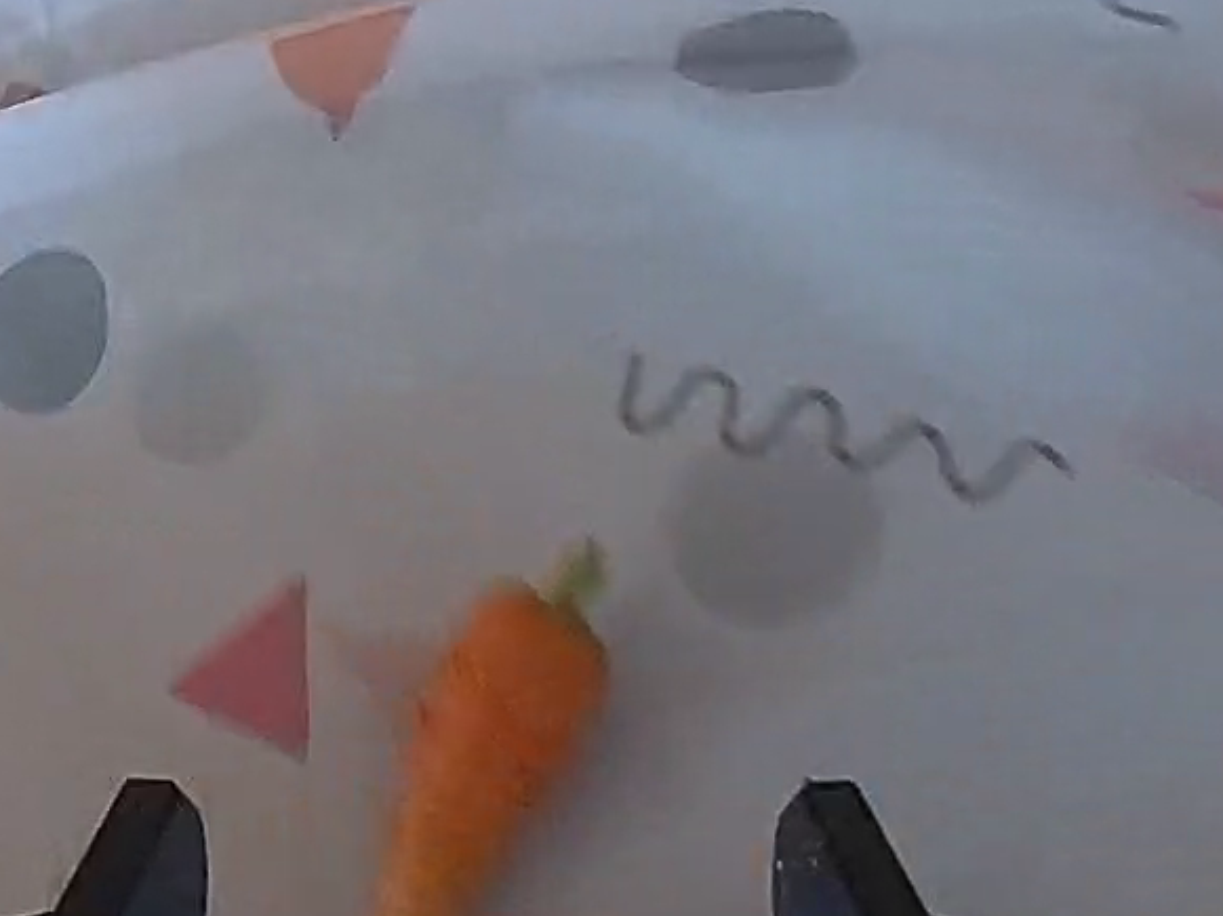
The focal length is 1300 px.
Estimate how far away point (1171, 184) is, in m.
0.174
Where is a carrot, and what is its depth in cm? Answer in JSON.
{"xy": [508, 706], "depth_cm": 15.9}
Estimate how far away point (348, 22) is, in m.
0.208
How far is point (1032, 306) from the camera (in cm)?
17.9
